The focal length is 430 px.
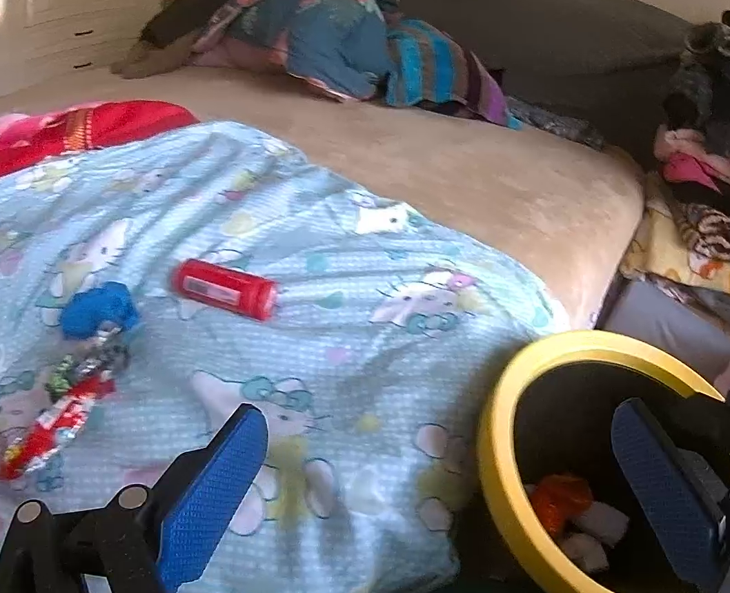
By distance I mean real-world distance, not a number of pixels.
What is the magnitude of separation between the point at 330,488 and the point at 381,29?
113.9 centimetres

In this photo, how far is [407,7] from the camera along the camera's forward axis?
155.0 cm

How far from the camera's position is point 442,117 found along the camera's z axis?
106.2cm

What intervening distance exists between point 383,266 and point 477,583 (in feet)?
0.919

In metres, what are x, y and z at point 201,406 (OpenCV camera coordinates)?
(-0.105, 0.068, 0.248)

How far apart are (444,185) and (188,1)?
4.495 ft

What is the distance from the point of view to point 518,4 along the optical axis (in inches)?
50.97

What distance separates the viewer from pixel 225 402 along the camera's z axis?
0.806 feet

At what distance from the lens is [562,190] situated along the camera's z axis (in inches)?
28.95

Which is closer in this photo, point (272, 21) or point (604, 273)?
point (604, 273)

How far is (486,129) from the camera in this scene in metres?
1.022

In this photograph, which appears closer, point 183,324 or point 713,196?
point 183,324

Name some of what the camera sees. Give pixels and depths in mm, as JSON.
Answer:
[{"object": "light-blue cartoon-print sheet", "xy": [324, 270], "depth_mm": 388}]

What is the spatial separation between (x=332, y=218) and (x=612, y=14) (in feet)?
4.840

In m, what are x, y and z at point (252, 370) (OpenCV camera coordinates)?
(-0.079, 0.050, 0.284)

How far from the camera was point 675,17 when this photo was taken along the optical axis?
1019 mm

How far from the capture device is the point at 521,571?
20.9cm

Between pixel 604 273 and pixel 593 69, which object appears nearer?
pixel 604 273
